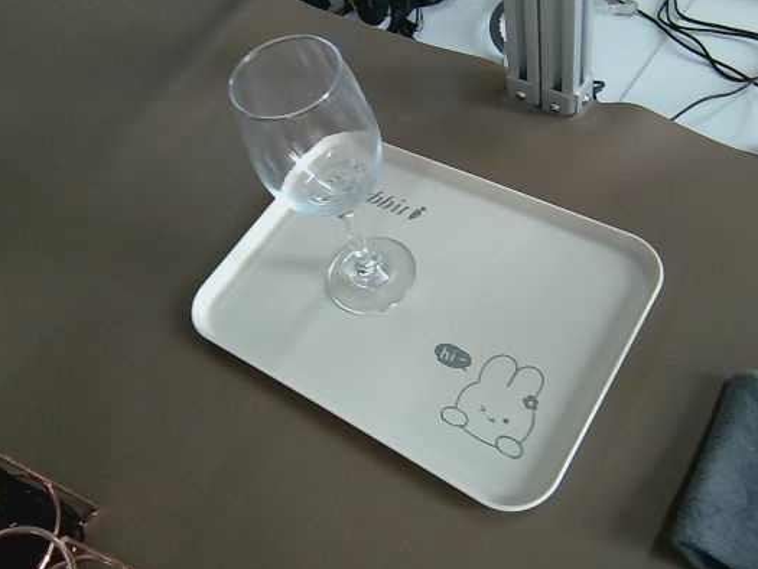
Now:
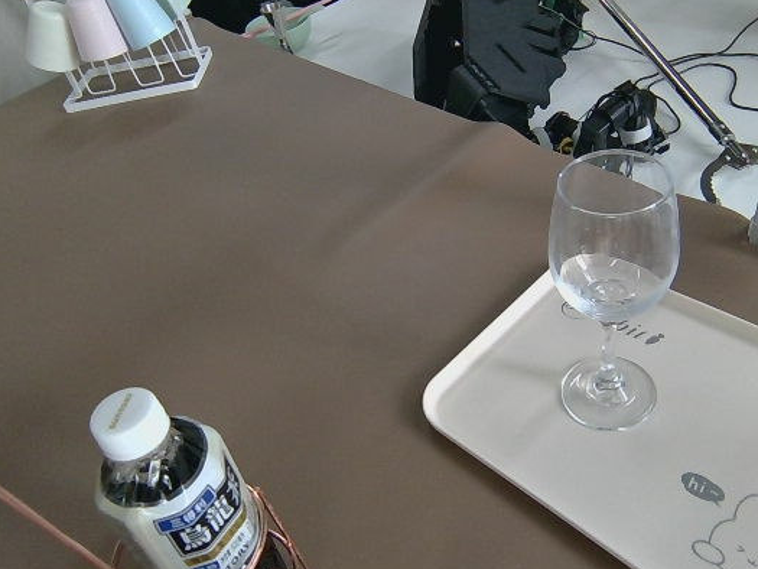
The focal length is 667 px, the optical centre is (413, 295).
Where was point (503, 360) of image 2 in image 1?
[272, 256]
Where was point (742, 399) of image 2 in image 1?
[493, 263]
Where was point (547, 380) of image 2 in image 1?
[316, 270]
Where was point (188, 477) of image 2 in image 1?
out of view
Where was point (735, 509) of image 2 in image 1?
[480, 371]
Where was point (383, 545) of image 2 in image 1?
[160, 462]
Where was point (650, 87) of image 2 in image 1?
out of view
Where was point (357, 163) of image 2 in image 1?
[119, 49]
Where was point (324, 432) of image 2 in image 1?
[97, 359]
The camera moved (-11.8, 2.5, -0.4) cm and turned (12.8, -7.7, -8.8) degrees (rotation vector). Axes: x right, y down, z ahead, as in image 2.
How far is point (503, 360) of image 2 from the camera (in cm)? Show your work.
Match in image 1: (272, 256)
Lens distortion: small
With the camera's turn undone = (272, 256) rotated by (-12.8, 7.7, 8.8) degrees = (359, 391)
Disparity in x = 359 − 503 = -144 px
Pixels from centre = 359 − 413 = -54 px
Depth = (focal length × move right − pixels from centre × move ahead) / disparity = (667 × (-11.8) − (-54) × (-0.4)) / (-144) = (-7870.6 − 21.6) / (-144) = -7892.2 / (-144) = 54.8 cm
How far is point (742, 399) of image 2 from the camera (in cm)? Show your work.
Match in image 1: (493, 263)
Lens distortion: small
With the camera's turn undone = (493, 263) rotated by (-12.8, 7.7, 8.8) degrees = (581, 434)
Disparity in x = 581 − 742 = -161 px
Pixels from centre = 581 − 413 = 168 px
Depth = (focal length × move right − pixels from centre × move ahead) / disparity = (667 × (-11.8) − 168 × (-0.4)) / (-161) = (-7870.6 − (-67.2)) / (-161) = -7803.4 / (-161) = 48.5 cm
